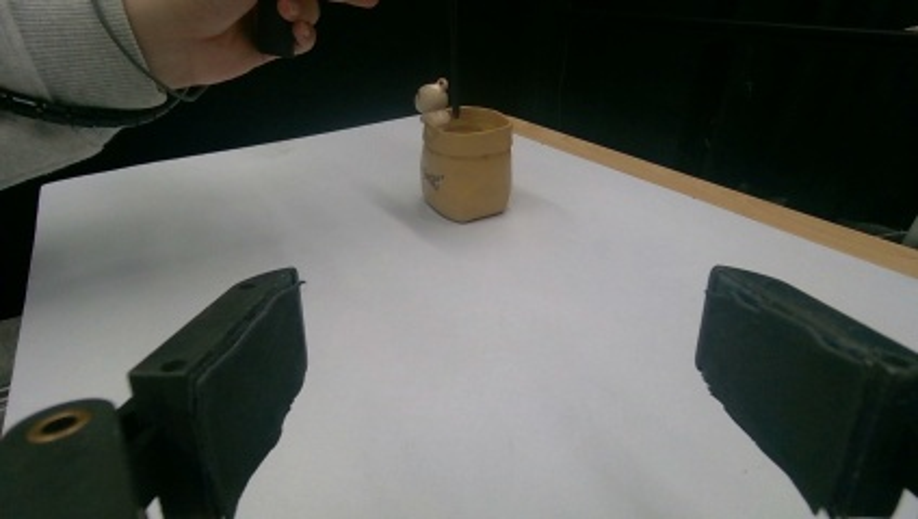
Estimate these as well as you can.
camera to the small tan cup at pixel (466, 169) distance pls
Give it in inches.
The camera is 14.6 inches from the small tan cup at pixel (466, 169).
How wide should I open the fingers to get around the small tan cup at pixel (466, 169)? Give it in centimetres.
The small tan cup at pixel (466, 169): about 7.4 centimetres.
